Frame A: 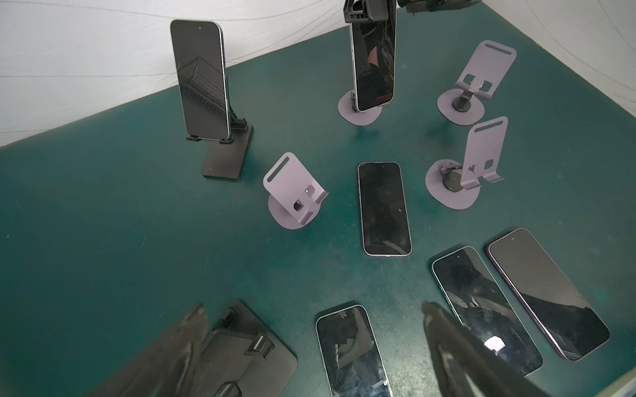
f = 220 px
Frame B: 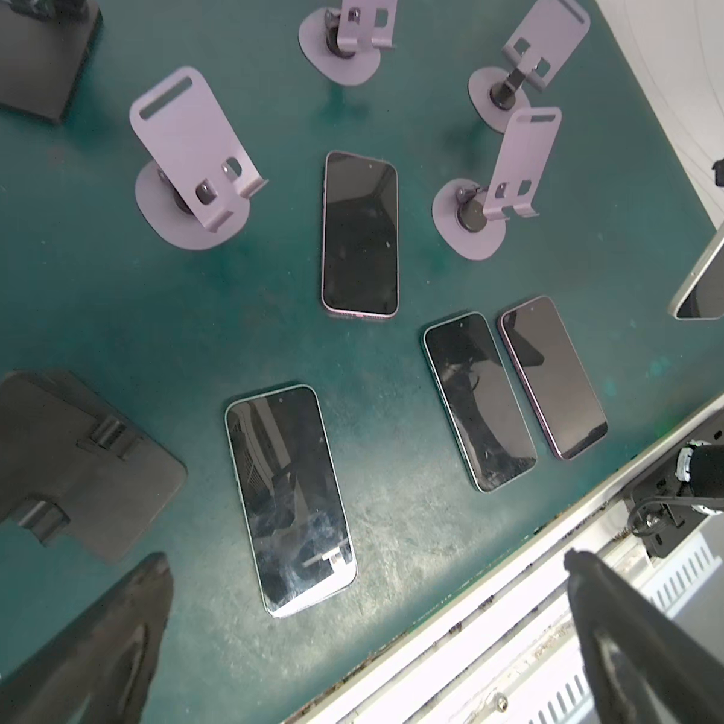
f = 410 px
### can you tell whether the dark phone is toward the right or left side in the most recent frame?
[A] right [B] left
A

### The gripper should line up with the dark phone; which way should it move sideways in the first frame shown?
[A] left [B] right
A

